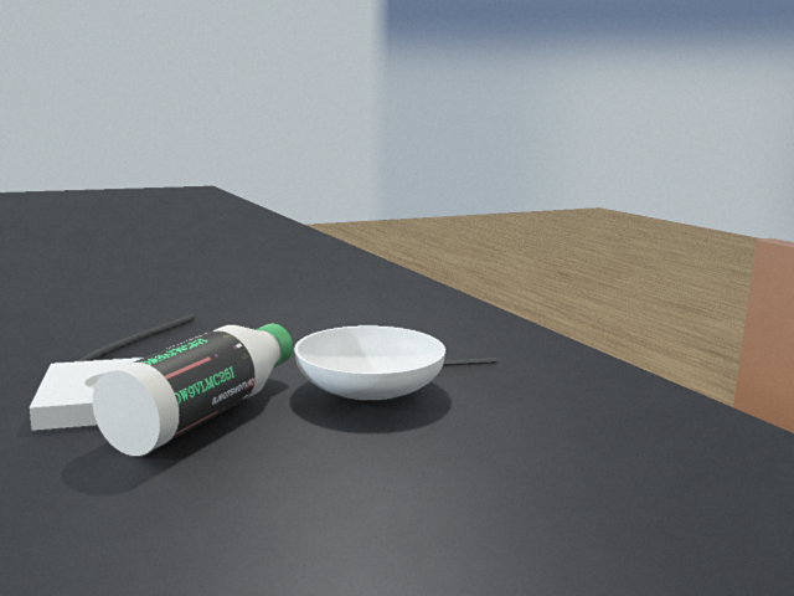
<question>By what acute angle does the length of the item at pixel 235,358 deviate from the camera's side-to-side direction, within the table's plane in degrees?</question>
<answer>64</answer>
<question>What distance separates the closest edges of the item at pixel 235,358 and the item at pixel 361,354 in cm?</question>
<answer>0.6</answer>
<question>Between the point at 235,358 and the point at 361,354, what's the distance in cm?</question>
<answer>12.2</answer>
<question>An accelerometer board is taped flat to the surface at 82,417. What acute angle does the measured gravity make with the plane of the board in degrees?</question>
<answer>0</answer>
